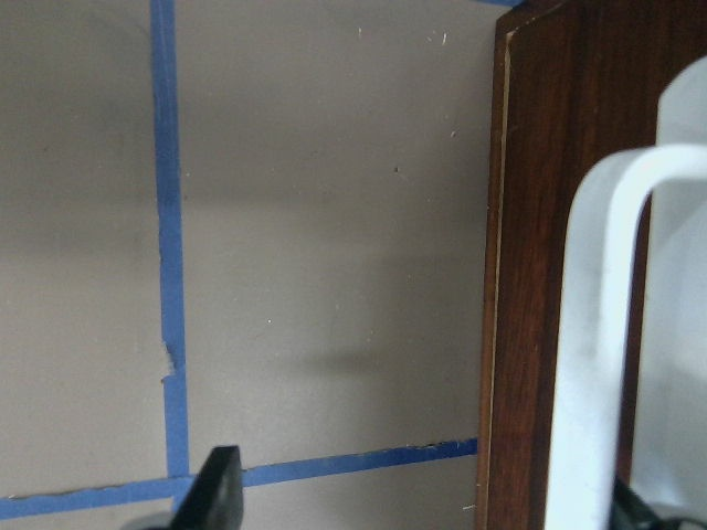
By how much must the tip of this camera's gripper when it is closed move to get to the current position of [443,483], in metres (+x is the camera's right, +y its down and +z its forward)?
(0.036, 0.065, 0.129)

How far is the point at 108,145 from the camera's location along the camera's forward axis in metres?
0.220

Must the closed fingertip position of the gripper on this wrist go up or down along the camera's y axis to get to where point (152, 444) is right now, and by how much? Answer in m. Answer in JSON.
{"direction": "down", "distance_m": 0.026}

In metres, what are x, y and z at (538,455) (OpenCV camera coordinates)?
(0.083, 0.090, 0.236)

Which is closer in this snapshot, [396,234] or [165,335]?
[165,335]

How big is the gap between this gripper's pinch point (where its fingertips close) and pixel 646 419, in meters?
0.081

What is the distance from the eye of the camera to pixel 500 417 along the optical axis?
26.4cm

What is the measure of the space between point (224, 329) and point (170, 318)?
0.082 ft

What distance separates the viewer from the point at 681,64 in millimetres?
163

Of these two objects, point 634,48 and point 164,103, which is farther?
point 164,103

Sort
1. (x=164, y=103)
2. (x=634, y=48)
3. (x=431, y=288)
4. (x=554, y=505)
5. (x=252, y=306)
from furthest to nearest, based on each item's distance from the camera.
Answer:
(x=431, y=288) > (x=252, y=306) > (x=164, y=103) > (x=634, y=48) > (x=554, y=505)

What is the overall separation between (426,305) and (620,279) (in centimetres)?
14.1

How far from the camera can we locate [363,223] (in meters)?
0.258

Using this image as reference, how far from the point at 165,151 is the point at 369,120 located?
3.83 inches

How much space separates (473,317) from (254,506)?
150 mm

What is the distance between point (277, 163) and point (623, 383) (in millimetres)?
171

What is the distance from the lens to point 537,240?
23.5 cm

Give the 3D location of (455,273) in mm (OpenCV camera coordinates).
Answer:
(52, 6, 276)

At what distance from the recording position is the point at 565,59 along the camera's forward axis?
0.217 metres

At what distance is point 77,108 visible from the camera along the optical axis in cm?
21.5

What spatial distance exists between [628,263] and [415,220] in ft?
0.447

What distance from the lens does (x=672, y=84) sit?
0.161 meters

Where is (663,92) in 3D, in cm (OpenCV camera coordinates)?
(10.1, -5.7, 17.0)

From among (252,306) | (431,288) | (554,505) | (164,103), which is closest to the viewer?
(554,505)

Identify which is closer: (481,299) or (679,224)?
(679,224)

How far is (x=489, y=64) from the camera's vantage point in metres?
0.269

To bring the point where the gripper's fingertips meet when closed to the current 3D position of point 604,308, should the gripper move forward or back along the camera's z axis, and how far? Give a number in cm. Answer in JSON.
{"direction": "back", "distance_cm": 2.3}
